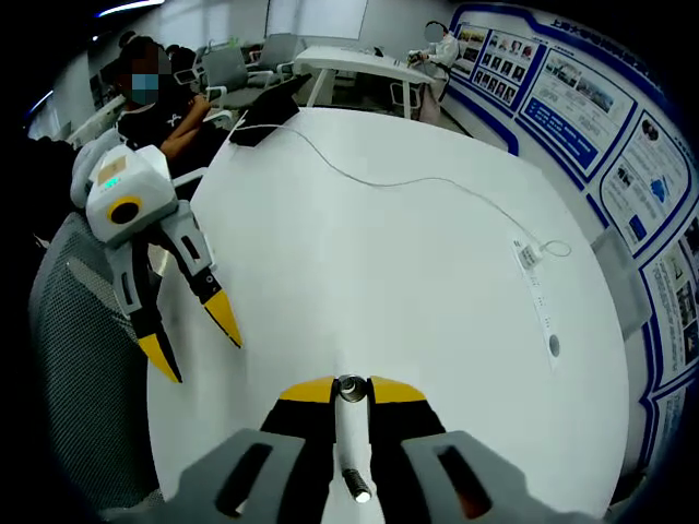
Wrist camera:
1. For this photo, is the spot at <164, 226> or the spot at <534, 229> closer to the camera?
Going with the spot at <164, 226>.
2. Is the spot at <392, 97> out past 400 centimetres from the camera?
no
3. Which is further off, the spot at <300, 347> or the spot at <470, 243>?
That would be the spot at <470, 243>.
